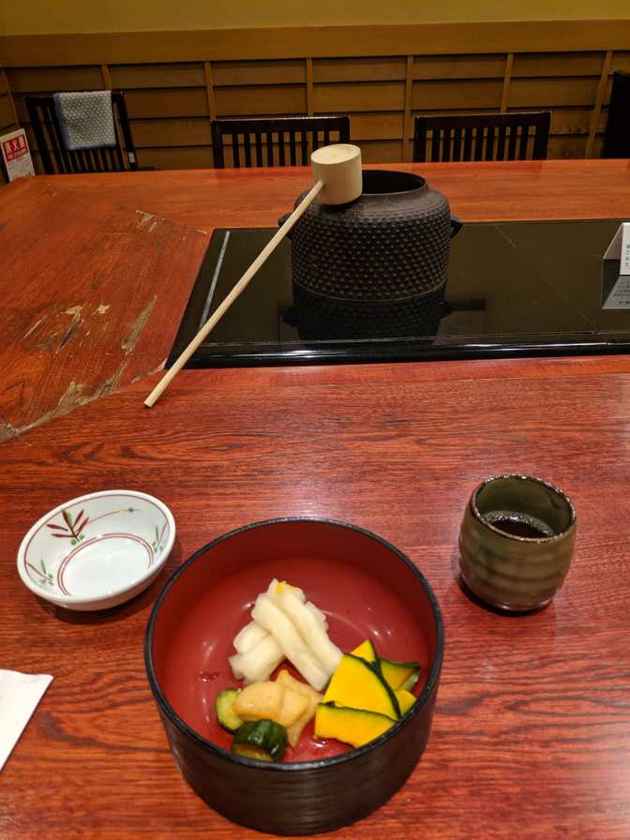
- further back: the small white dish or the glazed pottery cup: the small white dish
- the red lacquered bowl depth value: 0.507 meters
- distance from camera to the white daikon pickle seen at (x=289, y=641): 0.471 meters
